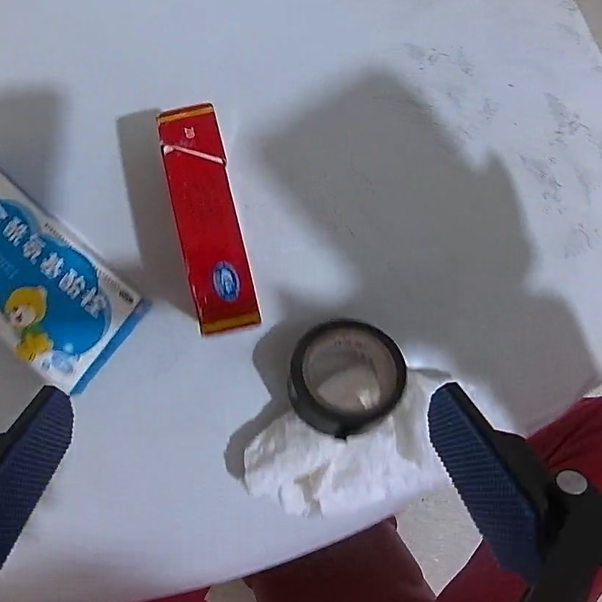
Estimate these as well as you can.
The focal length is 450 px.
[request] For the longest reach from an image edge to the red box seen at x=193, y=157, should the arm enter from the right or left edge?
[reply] right
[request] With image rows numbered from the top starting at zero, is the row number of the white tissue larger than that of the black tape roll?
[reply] yes
